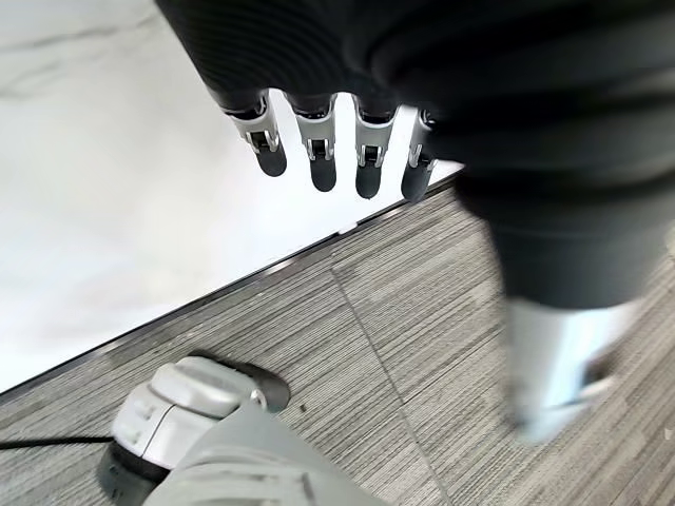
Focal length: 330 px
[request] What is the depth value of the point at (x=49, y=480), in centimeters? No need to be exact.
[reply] 48 centimeters.
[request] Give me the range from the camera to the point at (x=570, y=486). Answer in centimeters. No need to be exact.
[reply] 73 centimeters.
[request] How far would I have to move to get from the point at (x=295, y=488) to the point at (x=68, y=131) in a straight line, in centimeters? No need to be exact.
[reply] 26 centimeters.
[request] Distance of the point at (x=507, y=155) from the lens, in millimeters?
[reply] 62 millimeters.
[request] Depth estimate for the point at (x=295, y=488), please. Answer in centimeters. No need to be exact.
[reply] 20 centimeters.
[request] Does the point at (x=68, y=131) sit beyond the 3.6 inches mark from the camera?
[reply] Yes.
